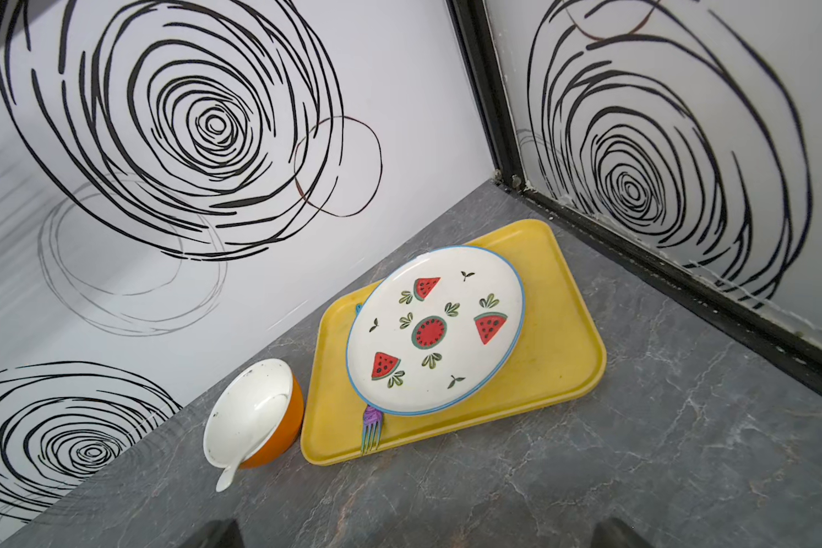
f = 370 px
[request] To turn away from the yellow tray at x=551, y=370, should the wrist camera pan left or right?
[A] right
[B] left
[reply] [B]
[request] Suppose the image is mirrored across its vertical midline. Is the yellow tray at x=551, y=370 then right or left of centre?
[A] left
[B] right
[reply] [A]
